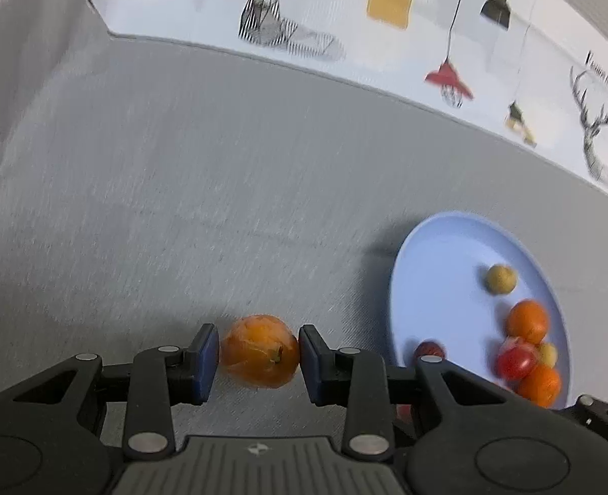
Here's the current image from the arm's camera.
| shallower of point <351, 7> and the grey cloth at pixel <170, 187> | the grey cloth at pixel <170, 187> |
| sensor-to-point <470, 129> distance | 16.5 inches |
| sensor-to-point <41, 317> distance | 6.5 inches |
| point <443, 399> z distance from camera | 3.0 inches |
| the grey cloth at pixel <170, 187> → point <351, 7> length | 13.3 inches |
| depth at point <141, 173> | 9.2 inches |
